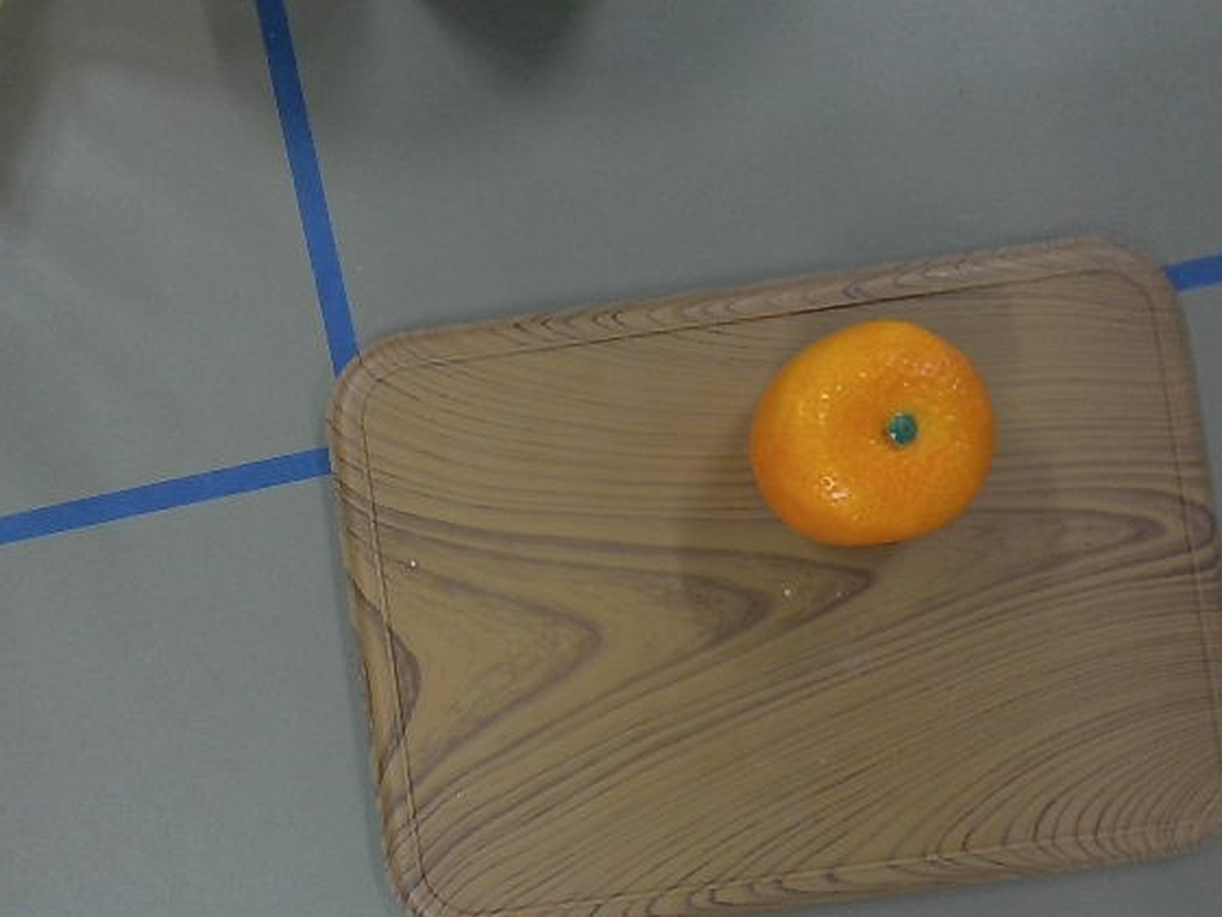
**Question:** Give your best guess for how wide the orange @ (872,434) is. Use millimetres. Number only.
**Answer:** 73

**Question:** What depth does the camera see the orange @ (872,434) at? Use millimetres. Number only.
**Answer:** 306

